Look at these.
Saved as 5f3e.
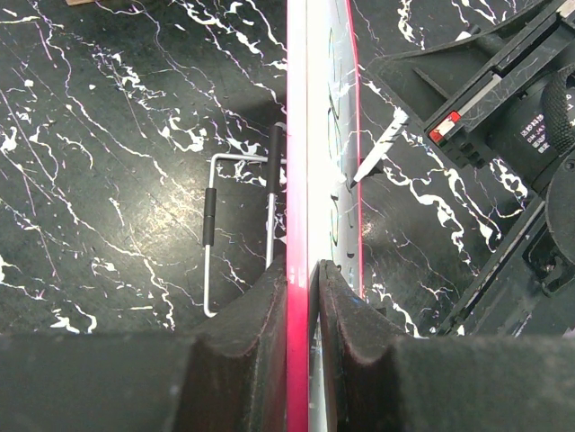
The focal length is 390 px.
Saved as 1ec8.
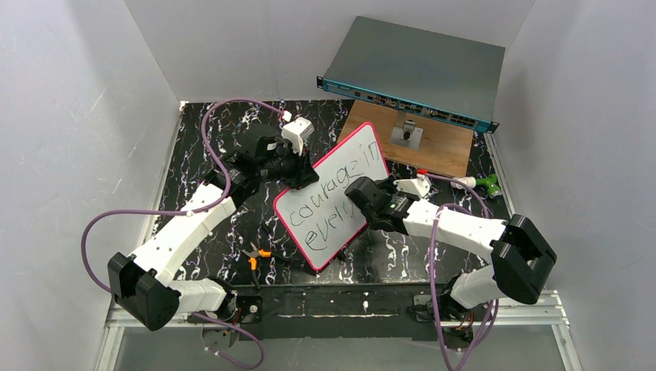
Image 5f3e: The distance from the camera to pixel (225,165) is 37.8 cm.
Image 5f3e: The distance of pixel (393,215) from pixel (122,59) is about 30.8 cm.
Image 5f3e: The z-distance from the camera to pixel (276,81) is 40.3 cm.
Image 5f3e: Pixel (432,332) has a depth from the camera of 41.1 cm.
